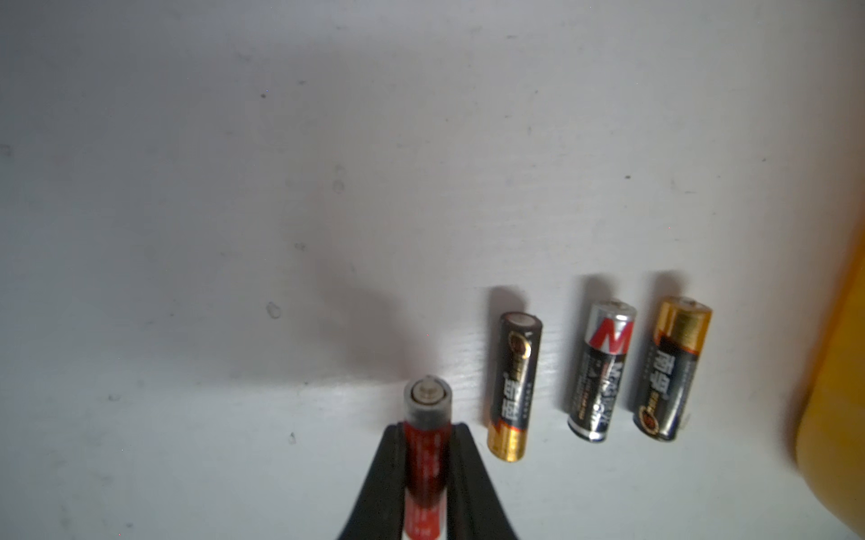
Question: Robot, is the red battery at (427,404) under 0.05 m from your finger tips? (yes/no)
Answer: Yes

